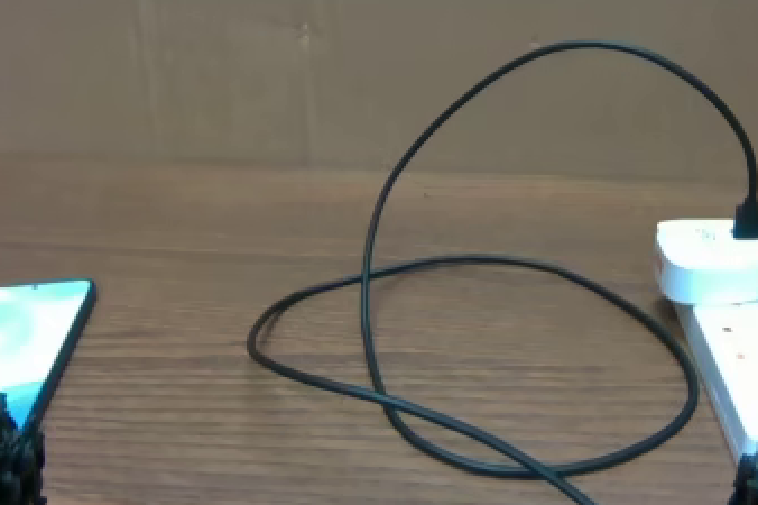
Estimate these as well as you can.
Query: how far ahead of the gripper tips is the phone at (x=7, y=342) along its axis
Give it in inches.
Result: 10.4 in
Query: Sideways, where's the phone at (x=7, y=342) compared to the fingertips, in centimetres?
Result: left by 23.0 cm
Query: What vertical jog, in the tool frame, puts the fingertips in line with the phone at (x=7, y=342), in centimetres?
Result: down by 17.9 cm
